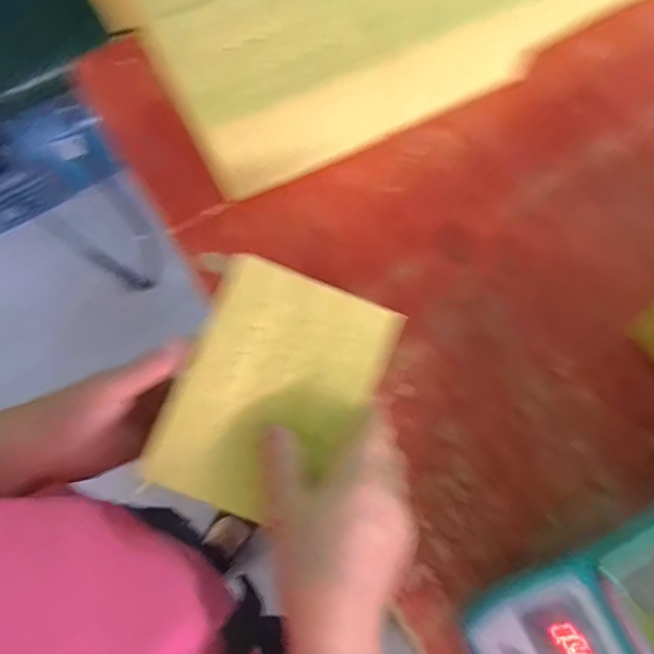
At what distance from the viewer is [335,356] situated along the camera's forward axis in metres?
0.372

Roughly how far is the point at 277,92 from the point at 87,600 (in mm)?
369

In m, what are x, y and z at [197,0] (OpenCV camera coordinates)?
(-0.106, -0.269, 0.447)

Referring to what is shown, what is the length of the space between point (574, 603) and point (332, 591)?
176 millimetres

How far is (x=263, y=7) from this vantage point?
0.452 metres

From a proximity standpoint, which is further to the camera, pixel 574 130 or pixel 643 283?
pixel 574 130

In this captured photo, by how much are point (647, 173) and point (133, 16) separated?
503 mm

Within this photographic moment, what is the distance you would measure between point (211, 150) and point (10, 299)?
1610 mm

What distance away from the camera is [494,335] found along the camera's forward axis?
48.5 cm

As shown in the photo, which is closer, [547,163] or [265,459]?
[265,459]

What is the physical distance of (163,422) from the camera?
357mm

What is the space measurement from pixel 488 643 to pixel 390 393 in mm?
194

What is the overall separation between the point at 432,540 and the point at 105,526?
0.824 feet

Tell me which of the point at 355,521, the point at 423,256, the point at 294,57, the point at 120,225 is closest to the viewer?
the point at 355,521

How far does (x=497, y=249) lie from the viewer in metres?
0.497

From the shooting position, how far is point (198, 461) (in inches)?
13.93

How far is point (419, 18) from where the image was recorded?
1.514 feet

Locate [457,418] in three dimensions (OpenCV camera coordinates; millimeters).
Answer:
(113, 80, 470)

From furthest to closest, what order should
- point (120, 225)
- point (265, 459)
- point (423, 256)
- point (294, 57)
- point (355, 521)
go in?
point (120, 225) → point (423, 256) → point (294, 57) → point (265, 459) → point (355, 521)

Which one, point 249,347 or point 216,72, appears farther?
point 216,72

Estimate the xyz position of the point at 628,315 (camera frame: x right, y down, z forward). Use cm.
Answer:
(26.3, -1.0, 47.5)

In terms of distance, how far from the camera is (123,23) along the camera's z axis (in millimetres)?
499

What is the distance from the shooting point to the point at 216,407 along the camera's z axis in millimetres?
359
